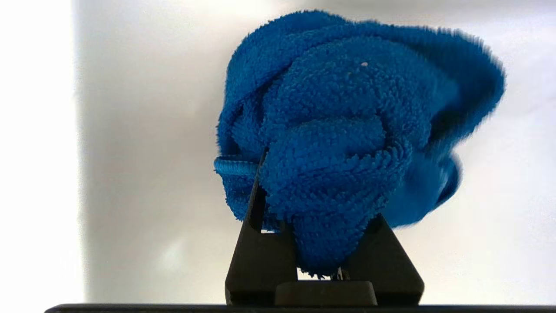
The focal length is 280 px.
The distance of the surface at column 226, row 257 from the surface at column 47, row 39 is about 7.3 in.
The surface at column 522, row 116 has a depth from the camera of 7.0 in.
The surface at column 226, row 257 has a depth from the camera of 7.5 in.
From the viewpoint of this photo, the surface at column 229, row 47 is 7.8 in away.
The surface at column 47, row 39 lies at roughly 7.2 in from the camera.
